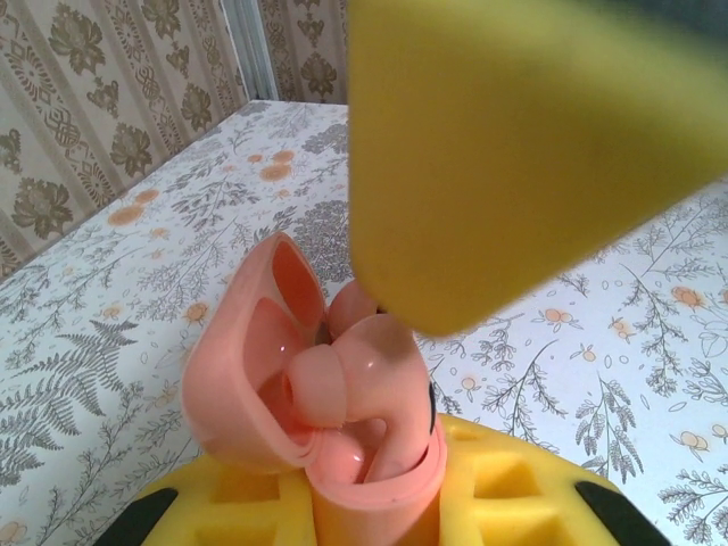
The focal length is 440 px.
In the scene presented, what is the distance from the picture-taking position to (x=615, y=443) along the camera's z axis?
266 mm

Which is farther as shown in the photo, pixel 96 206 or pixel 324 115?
pixel 324 115

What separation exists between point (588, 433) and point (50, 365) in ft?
1.318

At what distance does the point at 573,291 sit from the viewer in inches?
14.18

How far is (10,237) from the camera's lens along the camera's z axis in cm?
47.7

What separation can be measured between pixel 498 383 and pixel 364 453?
10.17 inches

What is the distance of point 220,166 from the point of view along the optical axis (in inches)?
22.88

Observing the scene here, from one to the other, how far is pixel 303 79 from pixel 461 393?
0.656 meters

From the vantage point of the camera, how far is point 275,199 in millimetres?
508

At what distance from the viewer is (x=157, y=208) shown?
1.704 ft

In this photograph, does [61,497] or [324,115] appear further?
[324,115]

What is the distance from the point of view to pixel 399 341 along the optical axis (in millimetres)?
63

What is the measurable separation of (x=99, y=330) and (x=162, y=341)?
6.4cm

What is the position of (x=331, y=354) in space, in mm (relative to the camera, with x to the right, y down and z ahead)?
(-5, 11, 61)

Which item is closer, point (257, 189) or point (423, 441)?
point (423, 441)

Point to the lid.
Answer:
(245, 364)

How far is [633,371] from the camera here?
11.83 inches

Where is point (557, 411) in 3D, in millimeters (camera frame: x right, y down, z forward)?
(123, 89, 285)
